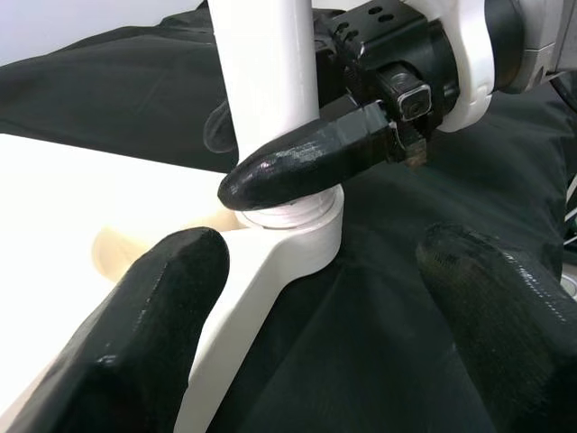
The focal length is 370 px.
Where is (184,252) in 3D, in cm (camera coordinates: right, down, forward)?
(-2.3, 0.8, 7.8)

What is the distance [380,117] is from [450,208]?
148 mm

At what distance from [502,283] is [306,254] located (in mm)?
136

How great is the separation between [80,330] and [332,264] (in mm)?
179

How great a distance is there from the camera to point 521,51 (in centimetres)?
13.7

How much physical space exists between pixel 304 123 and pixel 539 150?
239mm

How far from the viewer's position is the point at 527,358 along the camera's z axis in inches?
2.38

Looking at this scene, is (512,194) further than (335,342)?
Yes

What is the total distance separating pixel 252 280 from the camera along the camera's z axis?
16.7cm

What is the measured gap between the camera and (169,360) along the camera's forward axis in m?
0.065

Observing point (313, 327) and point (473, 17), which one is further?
point (313, 327)

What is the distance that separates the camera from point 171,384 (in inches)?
2.60

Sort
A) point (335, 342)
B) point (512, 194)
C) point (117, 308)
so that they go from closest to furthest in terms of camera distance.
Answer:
1. point (117, 308)
2. point (335, 342)
3. point (512, 194)

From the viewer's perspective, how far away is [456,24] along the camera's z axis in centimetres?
12.7

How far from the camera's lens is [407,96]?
124 mm

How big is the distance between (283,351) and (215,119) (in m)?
0.128

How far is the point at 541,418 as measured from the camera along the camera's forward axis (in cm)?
5.9

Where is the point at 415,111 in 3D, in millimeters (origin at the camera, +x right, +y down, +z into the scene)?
(44, -37, 129)

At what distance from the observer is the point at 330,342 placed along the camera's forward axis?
7.49 inches

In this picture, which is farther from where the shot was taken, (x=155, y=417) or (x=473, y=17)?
(x=473, y=17)

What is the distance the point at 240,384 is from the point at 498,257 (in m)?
0.145

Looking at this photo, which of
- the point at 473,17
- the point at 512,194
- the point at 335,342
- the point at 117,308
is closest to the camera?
the point at 117,308

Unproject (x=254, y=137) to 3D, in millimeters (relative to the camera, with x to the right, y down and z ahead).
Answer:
(-16, -34, 157)
